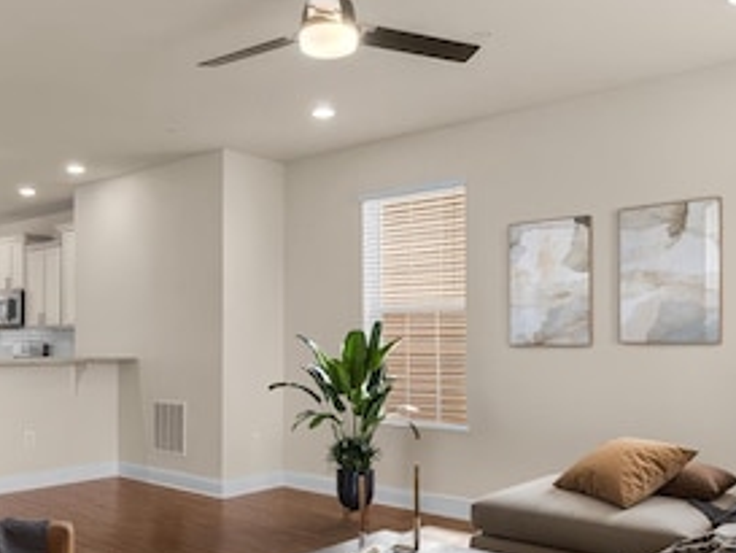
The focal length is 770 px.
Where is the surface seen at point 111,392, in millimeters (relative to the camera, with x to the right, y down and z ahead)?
(-2343, 1062, 6723)

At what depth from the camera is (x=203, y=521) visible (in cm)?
502

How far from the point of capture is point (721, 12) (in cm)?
382

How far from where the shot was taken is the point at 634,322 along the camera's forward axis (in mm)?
4694

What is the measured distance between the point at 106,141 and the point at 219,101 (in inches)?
53.3

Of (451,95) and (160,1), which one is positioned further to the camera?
(451,95)

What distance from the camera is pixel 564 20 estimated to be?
3852mm

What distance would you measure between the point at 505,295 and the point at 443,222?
76cm

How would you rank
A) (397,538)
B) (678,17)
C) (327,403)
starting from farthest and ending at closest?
(327,403)
(678,17)
(397,538)

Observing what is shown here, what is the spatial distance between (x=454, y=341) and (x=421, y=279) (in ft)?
1.73

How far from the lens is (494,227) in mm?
5337

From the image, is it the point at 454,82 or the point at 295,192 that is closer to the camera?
the point at 454,82

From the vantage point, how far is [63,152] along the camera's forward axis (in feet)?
19.6

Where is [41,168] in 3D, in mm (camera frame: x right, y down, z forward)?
(-2829, -918, 6486)

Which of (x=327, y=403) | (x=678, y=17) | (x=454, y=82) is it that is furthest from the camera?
(x=327, y=403)

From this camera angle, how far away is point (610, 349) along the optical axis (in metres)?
4.79

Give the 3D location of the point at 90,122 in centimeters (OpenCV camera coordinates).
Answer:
(-193, -104, 524)

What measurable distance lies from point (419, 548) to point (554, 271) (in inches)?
100

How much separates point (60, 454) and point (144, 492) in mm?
909

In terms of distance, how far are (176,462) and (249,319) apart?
4.47 feet

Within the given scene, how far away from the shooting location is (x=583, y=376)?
16.0 ft

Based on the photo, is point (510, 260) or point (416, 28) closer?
point (416, 28)

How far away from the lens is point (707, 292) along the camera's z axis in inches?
176
